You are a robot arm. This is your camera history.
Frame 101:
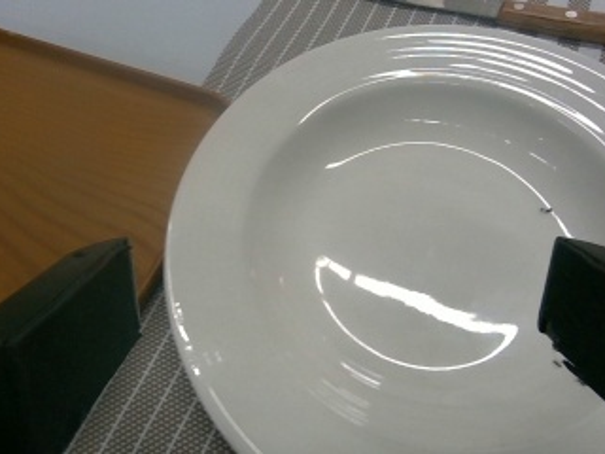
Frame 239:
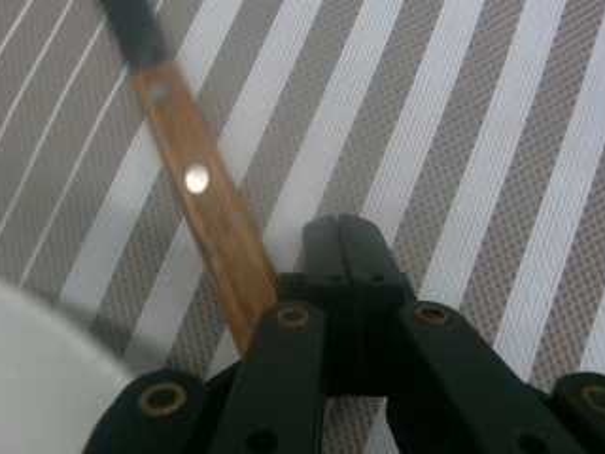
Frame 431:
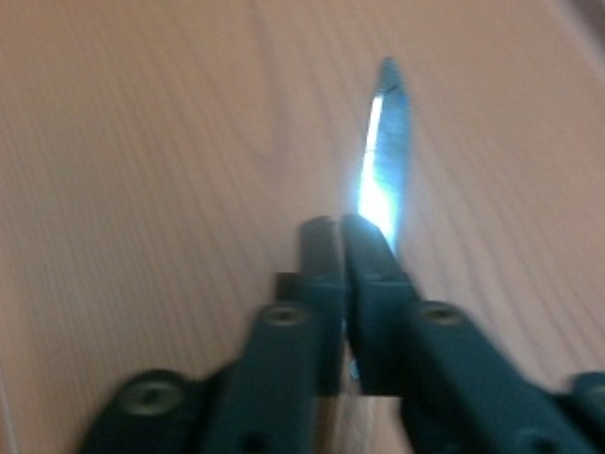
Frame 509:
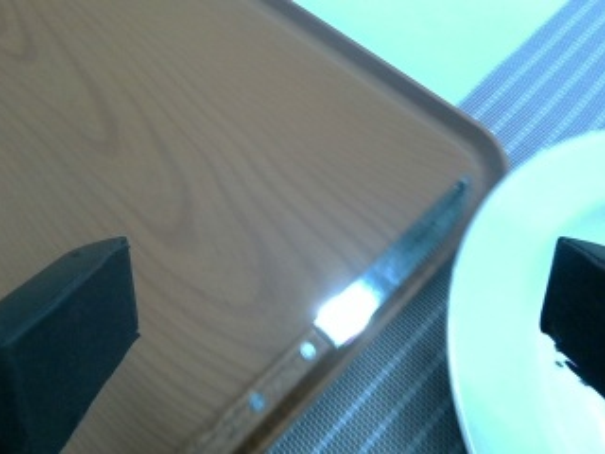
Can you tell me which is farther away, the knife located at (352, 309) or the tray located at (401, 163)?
tray
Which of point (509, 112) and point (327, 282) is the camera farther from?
point (509, 112)
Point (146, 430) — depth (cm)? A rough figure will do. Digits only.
16
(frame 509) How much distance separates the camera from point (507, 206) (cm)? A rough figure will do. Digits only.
17
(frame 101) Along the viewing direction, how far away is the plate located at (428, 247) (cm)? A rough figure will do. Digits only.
18
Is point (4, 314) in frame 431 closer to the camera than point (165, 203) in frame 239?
no
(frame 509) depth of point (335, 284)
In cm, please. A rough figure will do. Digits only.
19
